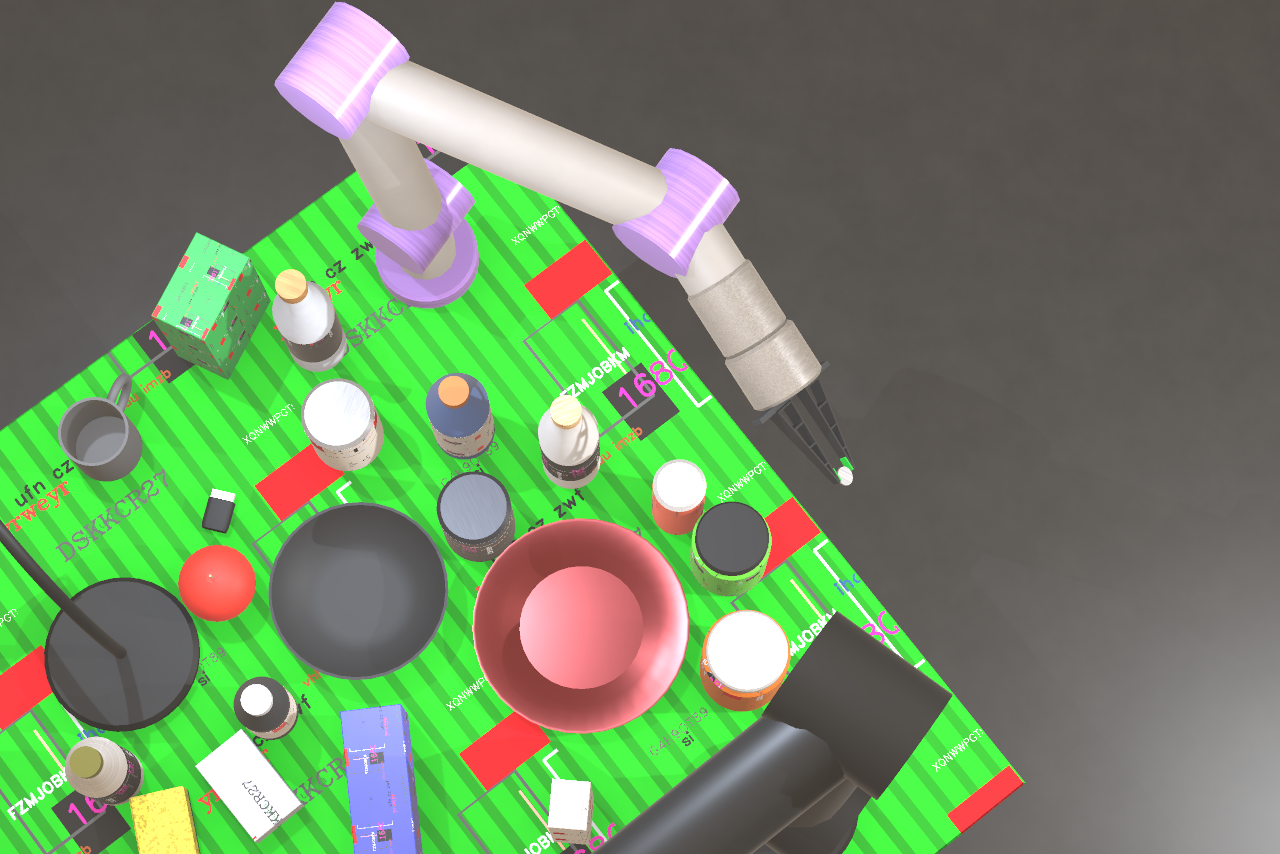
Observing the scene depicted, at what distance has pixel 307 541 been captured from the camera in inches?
108.54

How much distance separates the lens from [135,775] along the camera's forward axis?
268.5 cm

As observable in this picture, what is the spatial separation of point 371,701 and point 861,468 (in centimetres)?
91.0

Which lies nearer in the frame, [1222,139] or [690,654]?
[690,654]

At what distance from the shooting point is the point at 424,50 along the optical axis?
3.554m

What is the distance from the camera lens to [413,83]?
236.0 cm

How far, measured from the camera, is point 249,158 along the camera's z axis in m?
3.521

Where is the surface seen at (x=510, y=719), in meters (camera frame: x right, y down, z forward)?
(-0.132, 0.297, 2.743)

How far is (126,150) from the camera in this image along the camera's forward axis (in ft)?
11.557

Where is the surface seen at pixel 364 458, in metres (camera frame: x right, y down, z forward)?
(-0.282, 0.032, 2.764)

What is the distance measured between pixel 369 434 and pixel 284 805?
380 mm

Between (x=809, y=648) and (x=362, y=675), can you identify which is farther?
(x=362, y=675)

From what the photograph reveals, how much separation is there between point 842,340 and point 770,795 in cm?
131.1

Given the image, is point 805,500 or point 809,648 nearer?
point 809,648

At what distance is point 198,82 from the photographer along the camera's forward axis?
354.3cm

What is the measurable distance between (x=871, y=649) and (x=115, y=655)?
866 millimetres

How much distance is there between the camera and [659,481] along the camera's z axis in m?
2.660

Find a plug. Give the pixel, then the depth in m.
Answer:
(219, 511), 2.774 m
